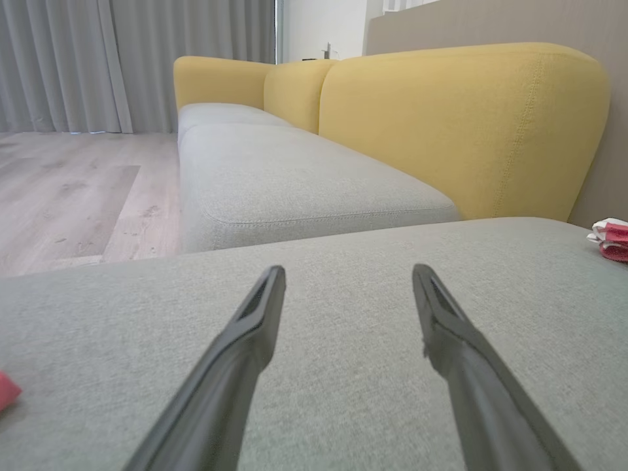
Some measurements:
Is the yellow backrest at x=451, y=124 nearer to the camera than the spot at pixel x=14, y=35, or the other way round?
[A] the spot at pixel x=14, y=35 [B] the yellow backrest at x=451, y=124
B
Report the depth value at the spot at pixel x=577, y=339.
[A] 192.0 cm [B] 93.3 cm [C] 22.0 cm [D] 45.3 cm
C
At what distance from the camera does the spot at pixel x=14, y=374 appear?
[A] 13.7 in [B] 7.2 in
B
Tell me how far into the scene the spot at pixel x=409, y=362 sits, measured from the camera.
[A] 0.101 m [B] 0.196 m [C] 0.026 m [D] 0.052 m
B
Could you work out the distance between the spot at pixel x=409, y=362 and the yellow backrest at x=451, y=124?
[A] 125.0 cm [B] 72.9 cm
B
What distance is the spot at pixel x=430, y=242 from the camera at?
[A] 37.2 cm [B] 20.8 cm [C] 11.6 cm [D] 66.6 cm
A
